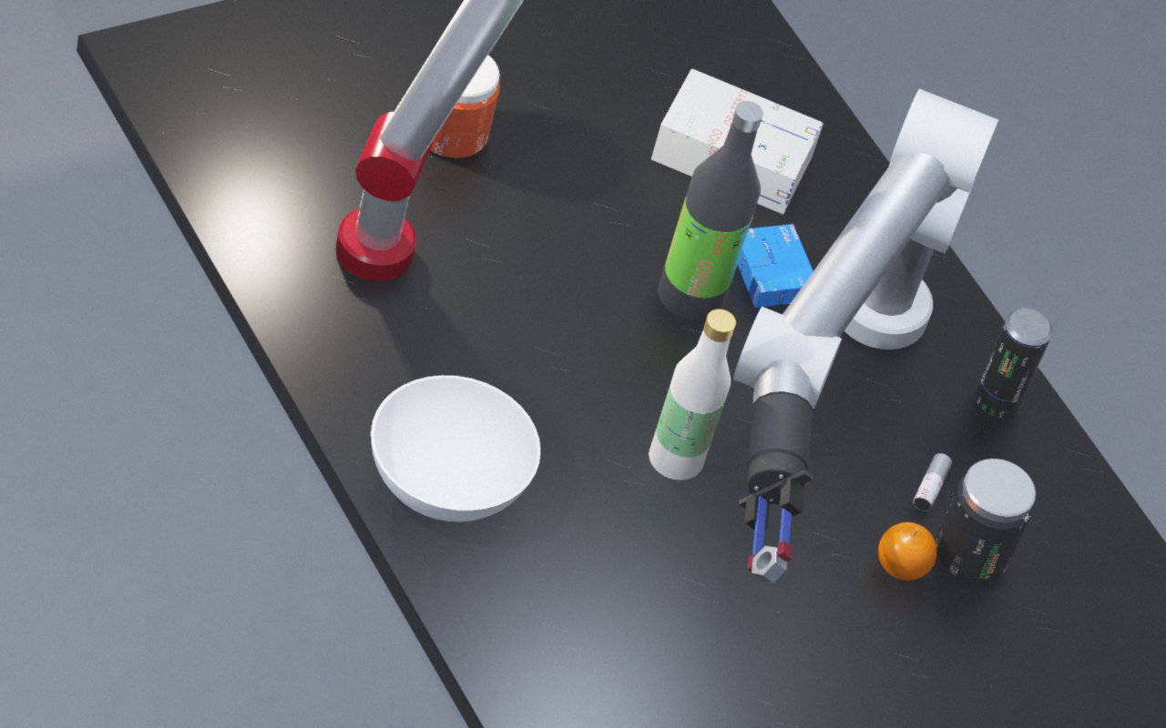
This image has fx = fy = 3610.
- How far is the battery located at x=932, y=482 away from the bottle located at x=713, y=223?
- 0.4 meters
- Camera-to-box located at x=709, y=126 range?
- 4.1 meters
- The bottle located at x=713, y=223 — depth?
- 3.9 meters
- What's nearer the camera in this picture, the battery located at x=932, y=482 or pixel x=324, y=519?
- the battery located at x=932, y=482
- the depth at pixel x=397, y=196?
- 3.9 meters
